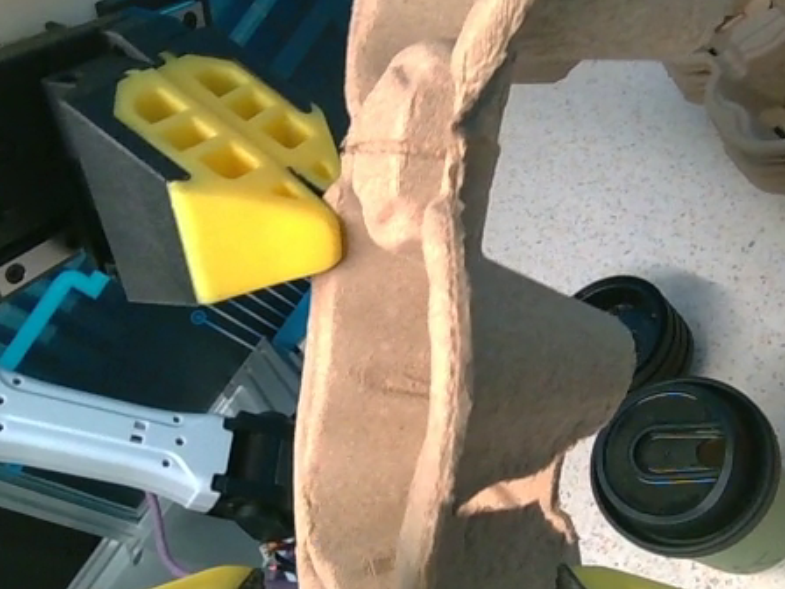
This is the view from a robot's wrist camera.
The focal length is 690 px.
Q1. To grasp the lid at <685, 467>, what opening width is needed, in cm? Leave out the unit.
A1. 8.3

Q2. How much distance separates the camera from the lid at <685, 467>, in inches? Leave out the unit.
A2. 12.5

